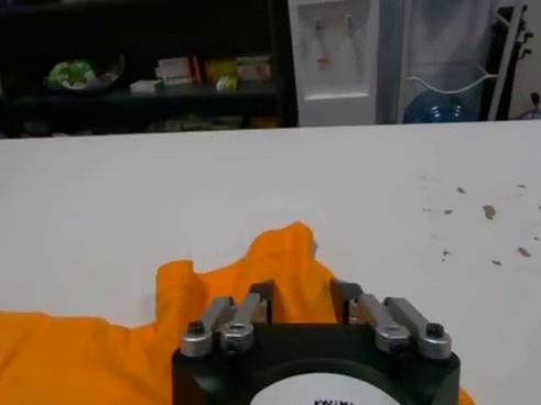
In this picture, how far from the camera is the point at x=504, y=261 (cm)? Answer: 22.4cm
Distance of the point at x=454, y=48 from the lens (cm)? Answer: 149.5cm
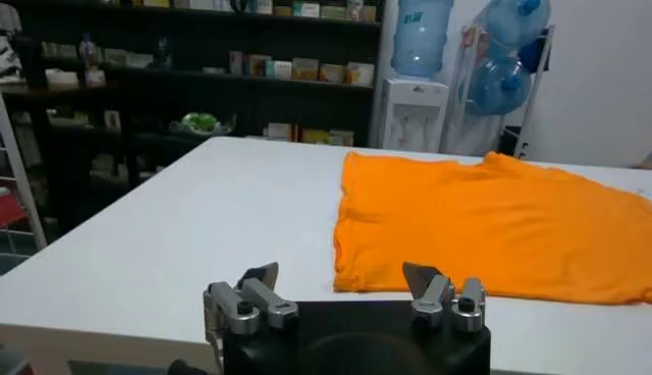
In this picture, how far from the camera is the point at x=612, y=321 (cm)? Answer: 31.1cm
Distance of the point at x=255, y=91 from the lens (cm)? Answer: 204.4cm
